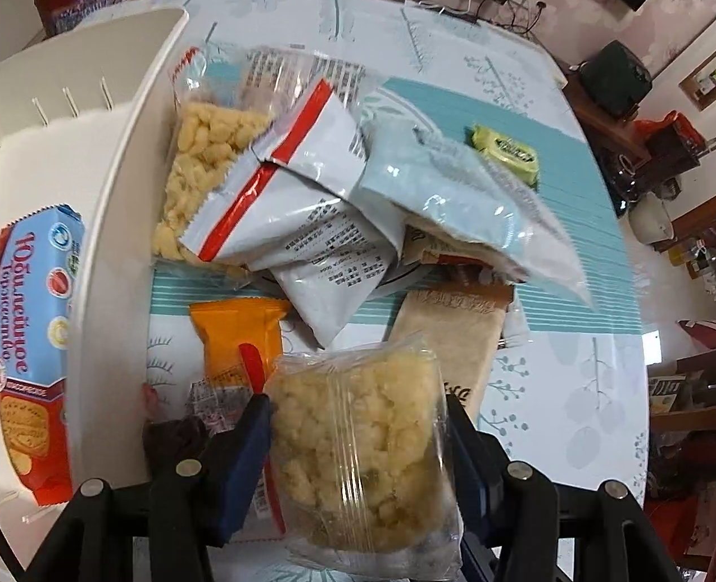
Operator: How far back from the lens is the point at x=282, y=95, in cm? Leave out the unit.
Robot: 16.8
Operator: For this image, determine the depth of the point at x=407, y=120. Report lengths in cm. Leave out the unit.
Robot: 25.8
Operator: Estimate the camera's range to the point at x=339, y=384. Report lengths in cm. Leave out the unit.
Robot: 10.8
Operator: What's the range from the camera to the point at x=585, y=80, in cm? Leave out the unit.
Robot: 100.1
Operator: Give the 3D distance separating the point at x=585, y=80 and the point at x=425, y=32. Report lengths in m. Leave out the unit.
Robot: 1.245
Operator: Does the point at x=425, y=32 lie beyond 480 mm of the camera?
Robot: no
